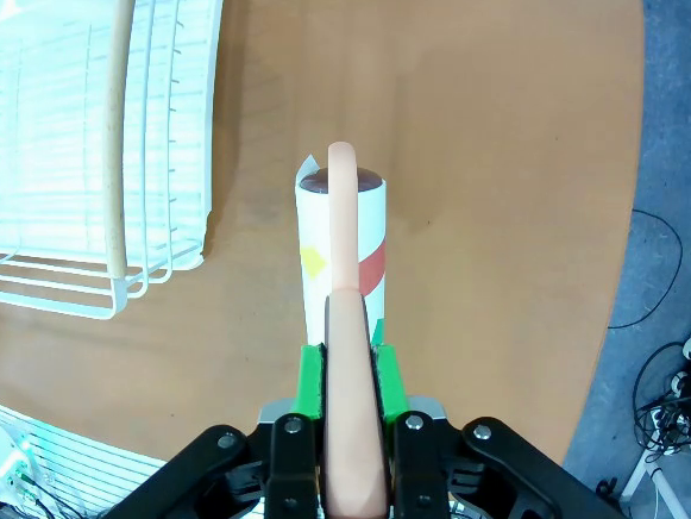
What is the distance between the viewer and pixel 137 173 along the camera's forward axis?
0.361 metres

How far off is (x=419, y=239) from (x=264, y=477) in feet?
0.922

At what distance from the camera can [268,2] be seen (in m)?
0.327

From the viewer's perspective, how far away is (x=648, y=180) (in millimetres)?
976

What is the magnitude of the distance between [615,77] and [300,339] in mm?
369

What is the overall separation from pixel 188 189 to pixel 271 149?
3.26 inches

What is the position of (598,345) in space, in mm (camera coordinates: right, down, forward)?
(235, 79, 349)

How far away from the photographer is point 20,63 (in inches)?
14.72

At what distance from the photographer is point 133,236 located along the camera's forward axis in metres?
0.380

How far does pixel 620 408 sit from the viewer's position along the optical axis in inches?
44.99

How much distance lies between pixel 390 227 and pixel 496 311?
0.118 m

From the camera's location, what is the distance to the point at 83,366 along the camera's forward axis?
45.3 centimetres

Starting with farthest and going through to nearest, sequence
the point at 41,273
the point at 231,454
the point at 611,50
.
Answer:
the point at 41,273 → the point at 611,50 → the point at 231,454

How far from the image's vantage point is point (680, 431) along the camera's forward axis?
1097 millimetres

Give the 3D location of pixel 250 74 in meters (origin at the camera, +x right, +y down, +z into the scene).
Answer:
(-0.082, -0.159, 0.345)

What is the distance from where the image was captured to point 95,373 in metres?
0.452

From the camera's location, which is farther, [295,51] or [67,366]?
[67,366]

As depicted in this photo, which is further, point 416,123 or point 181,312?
point 181,312

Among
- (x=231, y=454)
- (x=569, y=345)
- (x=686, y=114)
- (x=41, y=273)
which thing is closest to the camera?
(x=231, y=454)

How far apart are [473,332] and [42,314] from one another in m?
0.504

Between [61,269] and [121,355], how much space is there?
0.120m

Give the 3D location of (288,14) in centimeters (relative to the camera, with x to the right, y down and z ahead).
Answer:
(-5.0, -20.9, 32.8)

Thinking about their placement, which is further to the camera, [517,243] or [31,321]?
[31,321]
